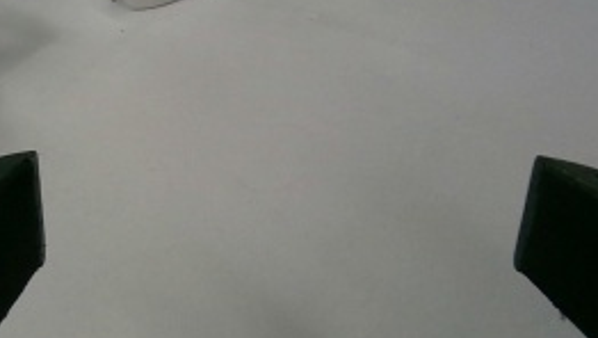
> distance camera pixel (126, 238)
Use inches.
8.5 inches
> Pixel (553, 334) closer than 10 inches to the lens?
Yes
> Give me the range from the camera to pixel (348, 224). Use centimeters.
19.8 centimeters
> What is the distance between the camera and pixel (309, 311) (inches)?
7.1 inches
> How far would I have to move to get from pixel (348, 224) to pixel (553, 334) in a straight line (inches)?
2.8 inches
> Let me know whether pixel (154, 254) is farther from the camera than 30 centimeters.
No
